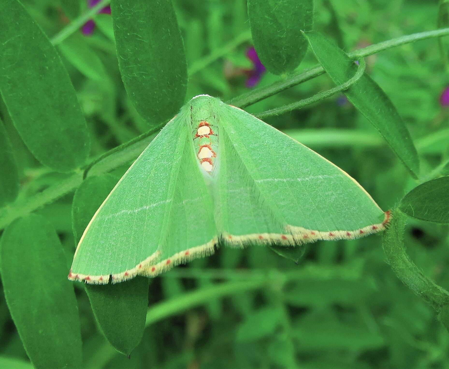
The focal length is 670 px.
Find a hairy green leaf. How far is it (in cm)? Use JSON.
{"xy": [111, 297], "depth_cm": 4.6}
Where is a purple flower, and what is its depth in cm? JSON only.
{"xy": [255, 69], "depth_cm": 7.8}
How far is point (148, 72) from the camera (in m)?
0.05
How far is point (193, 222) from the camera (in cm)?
4.9
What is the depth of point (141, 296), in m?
0.05
